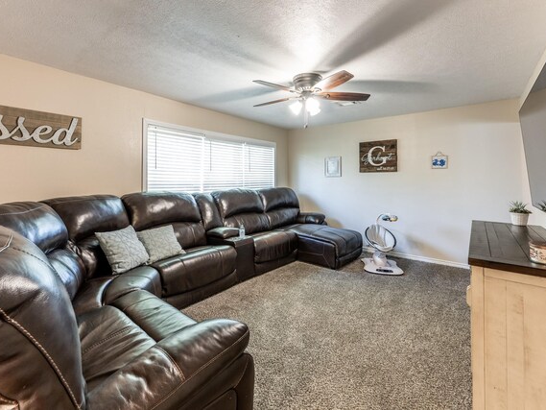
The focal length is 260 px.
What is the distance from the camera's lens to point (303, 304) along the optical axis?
2.67 m

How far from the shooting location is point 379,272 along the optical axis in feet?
11.7

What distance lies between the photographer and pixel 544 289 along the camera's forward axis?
1179mm

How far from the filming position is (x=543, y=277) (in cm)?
116

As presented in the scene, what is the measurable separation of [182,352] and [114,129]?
3.00 meters

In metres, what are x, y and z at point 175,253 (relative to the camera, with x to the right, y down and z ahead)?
(-1.04, 0.51, 2.71)

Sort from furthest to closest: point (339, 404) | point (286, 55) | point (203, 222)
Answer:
1. point (203, 222)
2. point (286, 55)
3. point (339, 404)

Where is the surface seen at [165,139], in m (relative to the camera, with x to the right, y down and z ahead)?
(-1.50, -0.91, 3.59)

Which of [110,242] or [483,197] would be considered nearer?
[110,242]

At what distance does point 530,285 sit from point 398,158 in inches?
135

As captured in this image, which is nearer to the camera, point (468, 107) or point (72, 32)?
point (72, 32)

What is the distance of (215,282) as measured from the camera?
2.85 metres

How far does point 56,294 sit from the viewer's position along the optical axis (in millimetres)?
659

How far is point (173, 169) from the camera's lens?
12.2 ft

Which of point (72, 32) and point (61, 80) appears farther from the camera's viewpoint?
point (61, 80)

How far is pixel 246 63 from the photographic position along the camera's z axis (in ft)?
7.91

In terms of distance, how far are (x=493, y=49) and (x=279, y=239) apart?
2.93m

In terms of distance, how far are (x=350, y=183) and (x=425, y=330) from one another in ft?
9.89

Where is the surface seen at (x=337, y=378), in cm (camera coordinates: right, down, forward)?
(41, 112, 168)

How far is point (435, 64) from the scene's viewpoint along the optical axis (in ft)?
7.99

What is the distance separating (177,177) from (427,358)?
3.49m

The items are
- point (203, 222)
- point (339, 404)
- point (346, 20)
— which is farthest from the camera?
point (203, 222)

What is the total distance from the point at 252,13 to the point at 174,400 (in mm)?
2068
